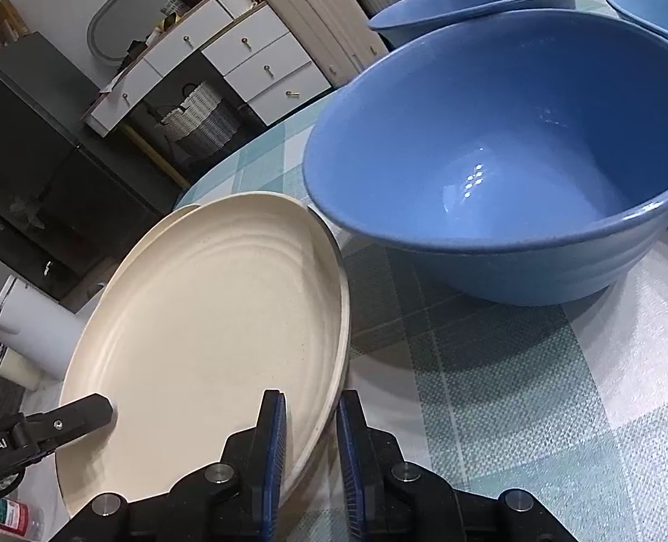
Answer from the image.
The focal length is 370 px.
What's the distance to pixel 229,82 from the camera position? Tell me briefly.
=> Depth: 140 cm.
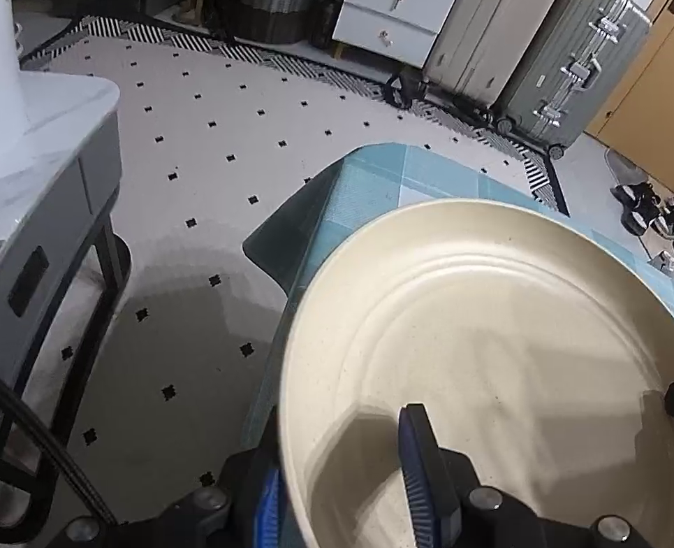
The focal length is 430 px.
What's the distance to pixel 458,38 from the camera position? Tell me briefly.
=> Depth: 126 cm.
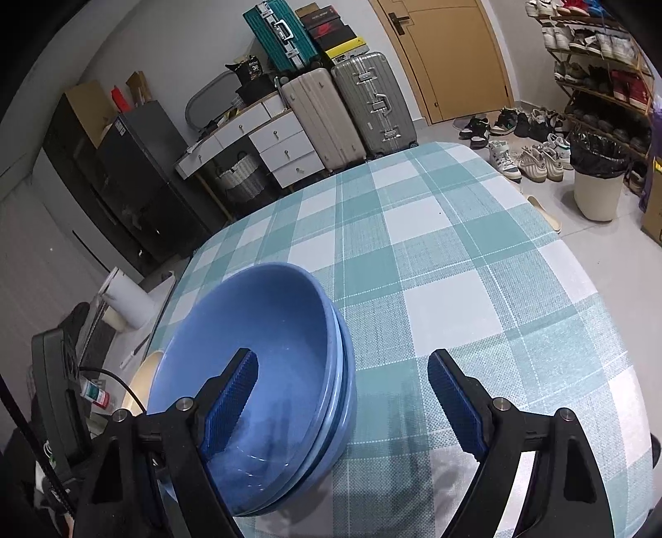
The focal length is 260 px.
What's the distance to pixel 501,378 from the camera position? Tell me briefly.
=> Depth: 15 cm.
